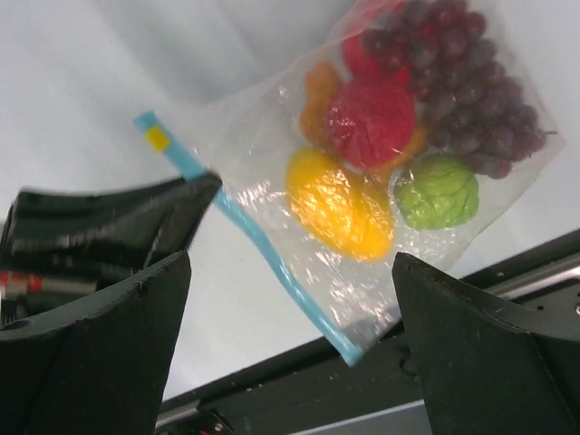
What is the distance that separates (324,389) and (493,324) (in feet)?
1.791

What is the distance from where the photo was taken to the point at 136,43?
398 millimetres

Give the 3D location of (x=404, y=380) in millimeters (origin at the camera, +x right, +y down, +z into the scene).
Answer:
(167, 236, 509)

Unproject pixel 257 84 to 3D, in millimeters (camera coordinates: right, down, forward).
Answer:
(-33, -142, 388)

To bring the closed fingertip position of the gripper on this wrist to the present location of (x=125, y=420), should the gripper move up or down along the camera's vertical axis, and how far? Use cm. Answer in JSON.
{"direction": "down", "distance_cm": 3.8}

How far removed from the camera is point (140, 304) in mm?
103

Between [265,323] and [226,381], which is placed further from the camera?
[226,381]

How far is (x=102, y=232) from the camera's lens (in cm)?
22.7

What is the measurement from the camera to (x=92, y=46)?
0.412m

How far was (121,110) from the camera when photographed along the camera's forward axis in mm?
438

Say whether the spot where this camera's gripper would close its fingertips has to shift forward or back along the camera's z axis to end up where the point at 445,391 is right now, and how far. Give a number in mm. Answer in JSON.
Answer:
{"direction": "back", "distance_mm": 50}

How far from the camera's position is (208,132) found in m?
0.423

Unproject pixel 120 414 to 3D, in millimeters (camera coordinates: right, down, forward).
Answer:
(-43, 52, 92)

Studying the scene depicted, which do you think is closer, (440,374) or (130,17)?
(440,374)

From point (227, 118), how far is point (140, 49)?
0.121 m

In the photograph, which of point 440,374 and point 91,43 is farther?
point 91,43

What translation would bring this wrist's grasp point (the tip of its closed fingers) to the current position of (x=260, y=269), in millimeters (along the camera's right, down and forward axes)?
(-38, 56, 342)

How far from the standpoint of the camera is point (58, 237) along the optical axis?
0.215 metres

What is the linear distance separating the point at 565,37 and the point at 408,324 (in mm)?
319

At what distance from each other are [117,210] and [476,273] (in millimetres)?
384

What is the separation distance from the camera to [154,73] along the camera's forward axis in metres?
0.408

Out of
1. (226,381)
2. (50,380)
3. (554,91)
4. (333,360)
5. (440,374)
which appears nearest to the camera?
(50,380)

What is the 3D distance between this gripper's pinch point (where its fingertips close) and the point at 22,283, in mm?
175

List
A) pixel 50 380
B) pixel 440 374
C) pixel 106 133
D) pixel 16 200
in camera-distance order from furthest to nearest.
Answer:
pixel 106 133
pixel 16 200
pixel 440 374
pixel 50 380

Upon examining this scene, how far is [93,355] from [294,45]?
35.3cm

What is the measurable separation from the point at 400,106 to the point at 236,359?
0.474 metres

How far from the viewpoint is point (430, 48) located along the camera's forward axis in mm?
290
